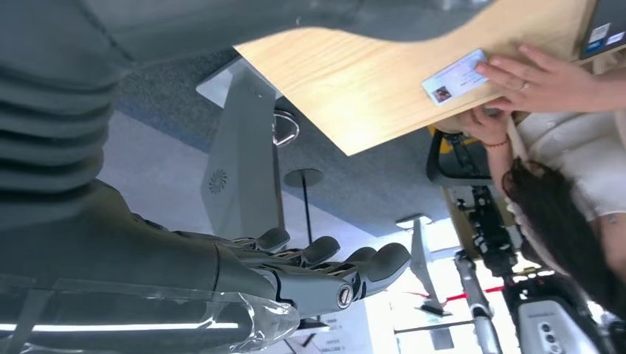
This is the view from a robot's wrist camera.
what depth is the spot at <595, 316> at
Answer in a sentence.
The depth is 1.39m.
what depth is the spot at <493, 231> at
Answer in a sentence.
The depth is 1.70m.
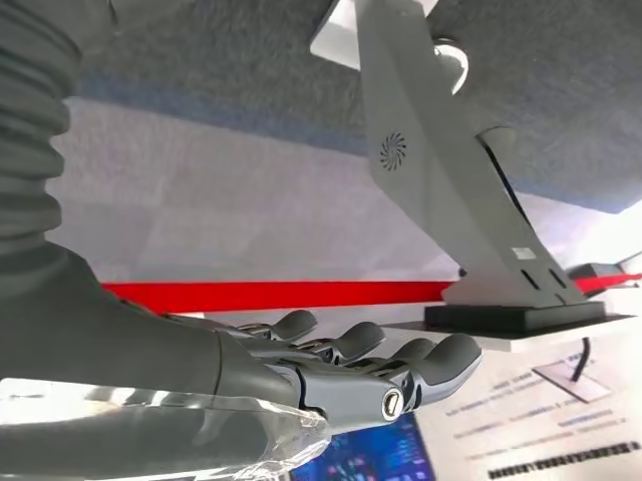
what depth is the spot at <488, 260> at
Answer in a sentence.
The depth is 0.80m.
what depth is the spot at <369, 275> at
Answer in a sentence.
The depth is 3.04m.
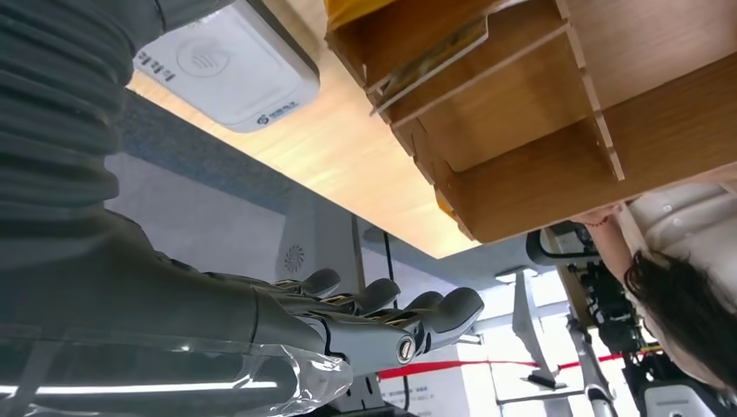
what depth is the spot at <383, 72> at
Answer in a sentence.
The depth is 0.20m.
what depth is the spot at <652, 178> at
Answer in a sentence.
The depth is 0.22m.
